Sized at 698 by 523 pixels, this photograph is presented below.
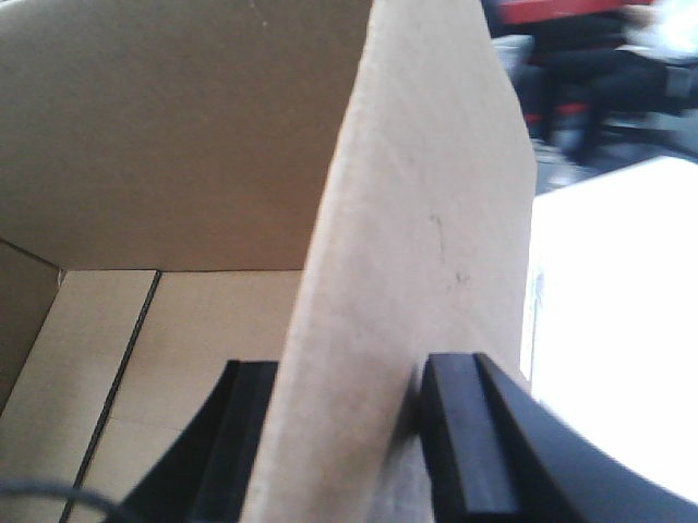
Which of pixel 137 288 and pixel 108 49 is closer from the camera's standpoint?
pixel 108 49

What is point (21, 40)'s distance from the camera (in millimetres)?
221

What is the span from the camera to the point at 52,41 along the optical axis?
215mm

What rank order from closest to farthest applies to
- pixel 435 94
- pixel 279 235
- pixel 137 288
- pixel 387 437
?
pixel 387 437 → pixel 435 94 → pixel 279 235 → pixel 137 288

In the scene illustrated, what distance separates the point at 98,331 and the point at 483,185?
0.353 m

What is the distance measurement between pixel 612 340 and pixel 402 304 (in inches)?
22.88

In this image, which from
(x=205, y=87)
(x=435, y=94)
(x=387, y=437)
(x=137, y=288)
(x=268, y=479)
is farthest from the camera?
(x=137, y=288)

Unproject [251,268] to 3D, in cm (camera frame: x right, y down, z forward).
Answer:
(-6.7, 1.9, 37.5)

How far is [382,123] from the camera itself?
0.103 meters

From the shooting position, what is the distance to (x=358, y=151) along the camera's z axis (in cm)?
9.6

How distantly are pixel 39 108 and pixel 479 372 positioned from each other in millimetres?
251

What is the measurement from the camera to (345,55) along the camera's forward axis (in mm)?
172

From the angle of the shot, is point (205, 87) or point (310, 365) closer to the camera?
point (310, 365)

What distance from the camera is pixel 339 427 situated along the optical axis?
82 millimetres

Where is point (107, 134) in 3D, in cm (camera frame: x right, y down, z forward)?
(-11.6, -5.1, 26.4)

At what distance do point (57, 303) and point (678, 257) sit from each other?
67.3 centimetres

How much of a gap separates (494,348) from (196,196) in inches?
7.87

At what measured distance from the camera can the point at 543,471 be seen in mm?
69

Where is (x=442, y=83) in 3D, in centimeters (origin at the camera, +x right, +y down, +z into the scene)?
(2.3, -3.8, 13.2)

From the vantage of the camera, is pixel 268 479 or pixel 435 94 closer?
pixel 268 479

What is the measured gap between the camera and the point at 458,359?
102 mm

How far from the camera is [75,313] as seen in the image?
0.436 m
